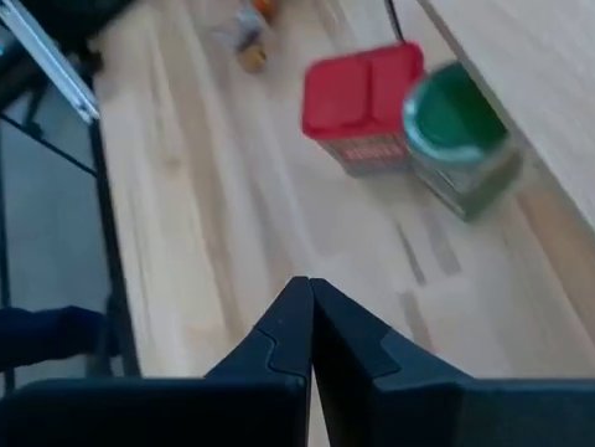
> Determine whether the spot at <441, 109> or the spot at <486, 26> is closer to the camera.
the spot at <486, 26>
> Report the point-to-point distance between the spot at <365, 342> and the spot at <505, 279>.
approx. 206 mm
> So which is further, the spot at <139, 234> or the spot at <505, 279>?
the spot at <139, 234>
> please estimate depth for the spot at <118, 266>
approx. 373 mm
> For this image, determine the depth of the spot at <267, 32>.
approx. 333 mm
> depth from camera for the spot at <365, 342>
approx. 69 mm
